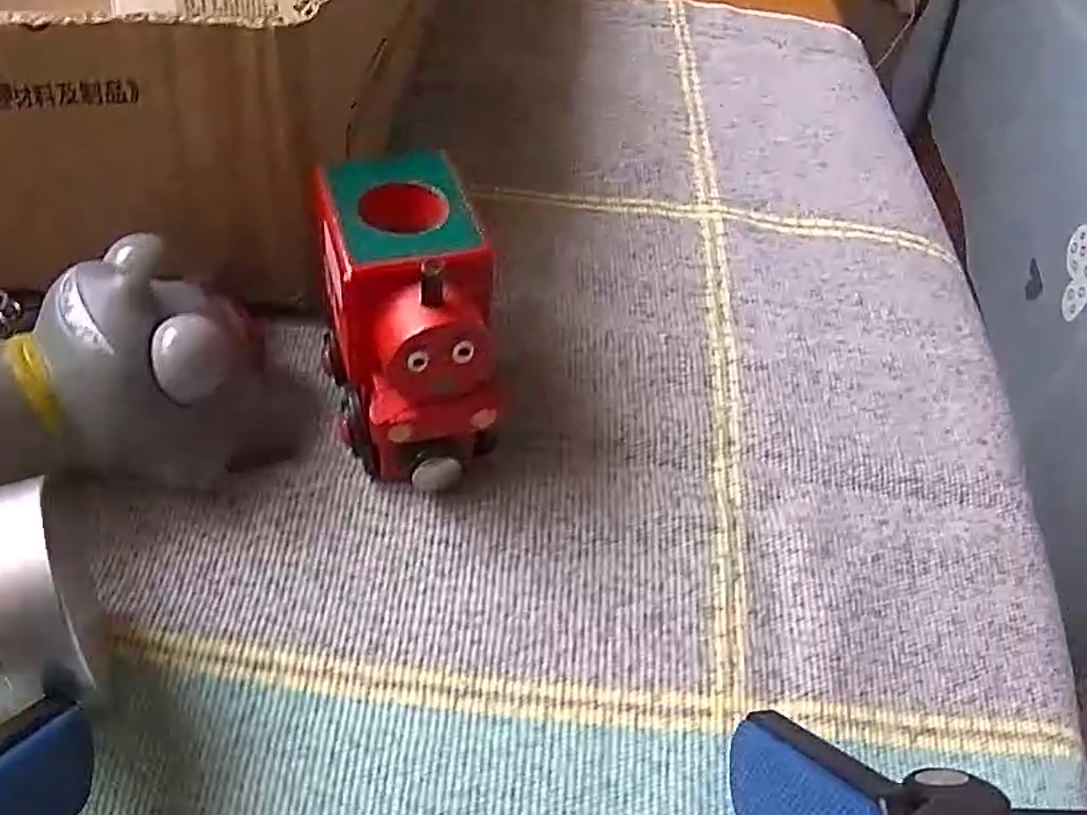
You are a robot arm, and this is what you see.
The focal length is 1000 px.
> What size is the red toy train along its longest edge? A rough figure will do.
around 66mm
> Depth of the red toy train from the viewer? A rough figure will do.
around 175mm
